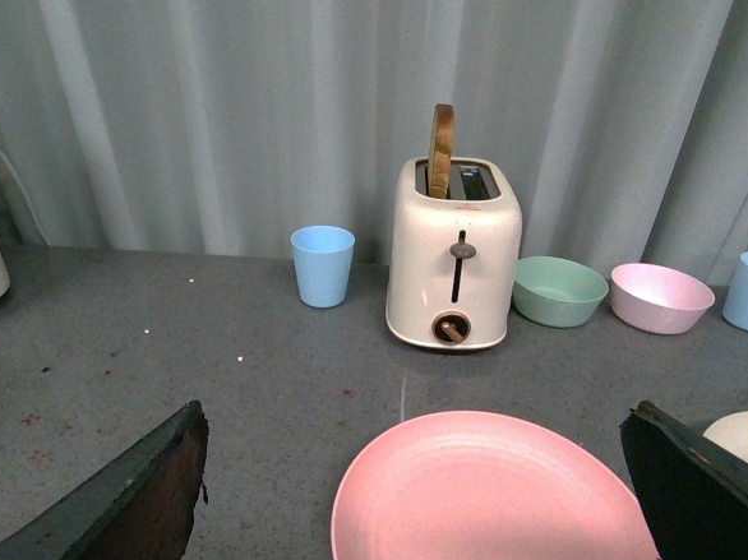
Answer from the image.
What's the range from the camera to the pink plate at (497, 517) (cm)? 38.9
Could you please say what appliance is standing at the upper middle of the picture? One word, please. Toaster
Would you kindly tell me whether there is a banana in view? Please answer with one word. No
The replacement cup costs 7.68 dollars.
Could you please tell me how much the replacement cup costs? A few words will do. 7.68 dollars
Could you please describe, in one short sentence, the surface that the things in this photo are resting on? They are resting on a dark grey, speckled flat surface.
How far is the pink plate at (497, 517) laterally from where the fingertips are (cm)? right: 9.0
